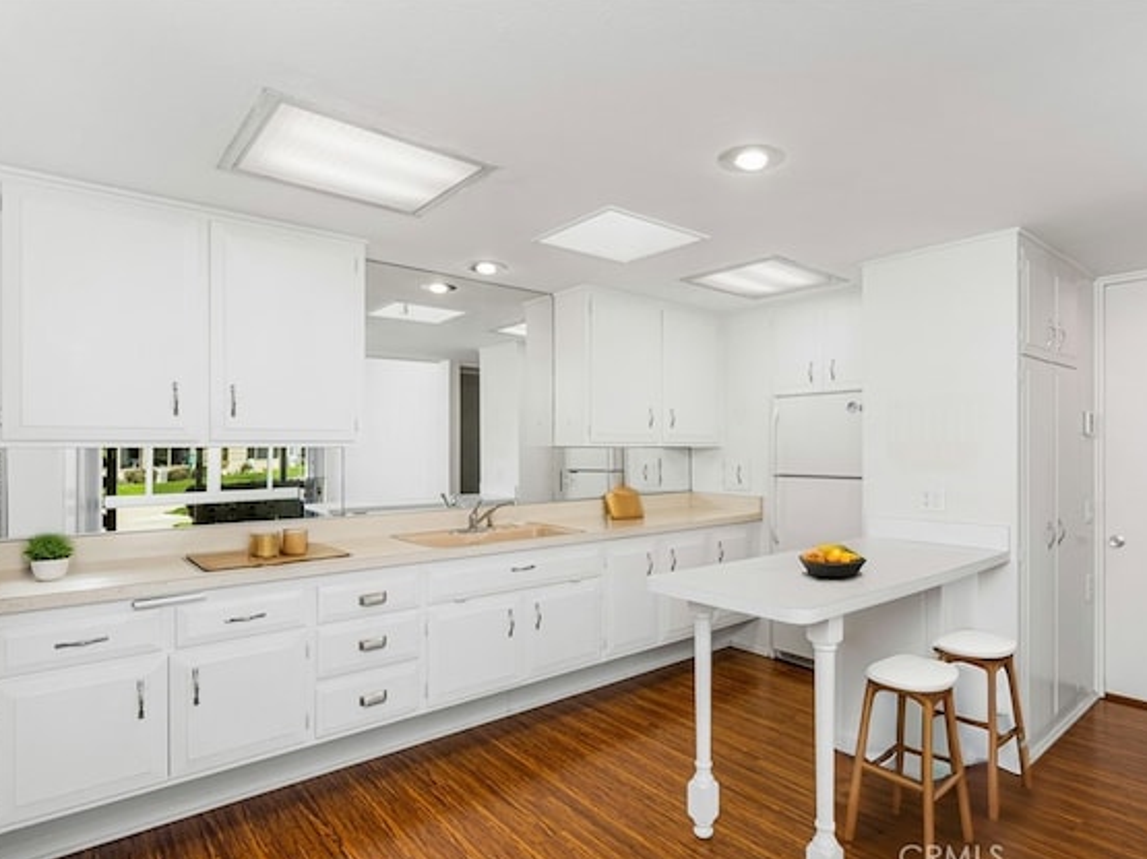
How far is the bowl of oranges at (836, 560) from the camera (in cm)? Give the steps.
Opposite edges: (799, 560), (866, 560)
Physical size: about 23.9 cm
Size in pixels = 866 - 799 = 67 px
Focal length: about 690 px
Distance = focal length * physical size / size in pixels = 690 * 23.9 / 67 = 246.1 cm
